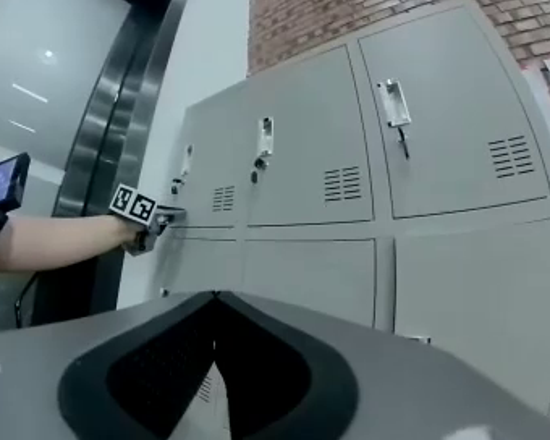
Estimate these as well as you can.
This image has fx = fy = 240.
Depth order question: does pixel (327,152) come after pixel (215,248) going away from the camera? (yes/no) no
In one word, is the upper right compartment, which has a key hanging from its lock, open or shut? Shut
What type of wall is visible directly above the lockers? A brick wall is directly above the lockers.
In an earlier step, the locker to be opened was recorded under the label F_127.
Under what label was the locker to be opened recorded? The locker to be opened was recorded under the label F_127.
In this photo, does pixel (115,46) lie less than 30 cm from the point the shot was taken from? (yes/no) no
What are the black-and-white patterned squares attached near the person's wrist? Fiducial markers
